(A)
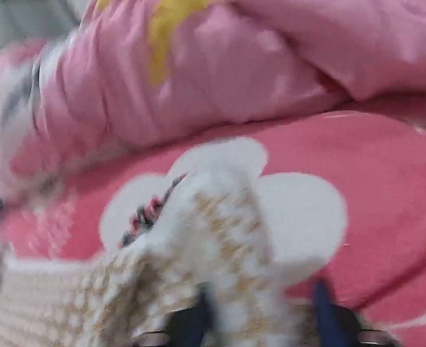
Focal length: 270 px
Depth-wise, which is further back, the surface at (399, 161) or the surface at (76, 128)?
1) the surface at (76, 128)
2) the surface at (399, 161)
1
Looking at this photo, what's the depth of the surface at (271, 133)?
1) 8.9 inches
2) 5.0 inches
1
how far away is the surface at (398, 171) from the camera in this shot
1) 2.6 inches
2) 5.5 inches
2
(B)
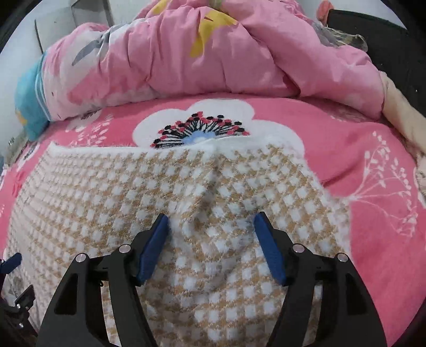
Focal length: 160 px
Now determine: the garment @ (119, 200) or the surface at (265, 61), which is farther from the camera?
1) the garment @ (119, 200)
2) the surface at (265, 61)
2
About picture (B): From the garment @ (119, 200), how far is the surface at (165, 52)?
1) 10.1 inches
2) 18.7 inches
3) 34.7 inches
1
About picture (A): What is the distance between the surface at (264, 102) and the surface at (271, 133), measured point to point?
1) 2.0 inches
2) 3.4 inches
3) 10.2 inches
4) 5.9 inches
1
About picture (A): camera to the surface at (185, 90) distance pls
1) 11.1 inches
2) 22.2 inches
1
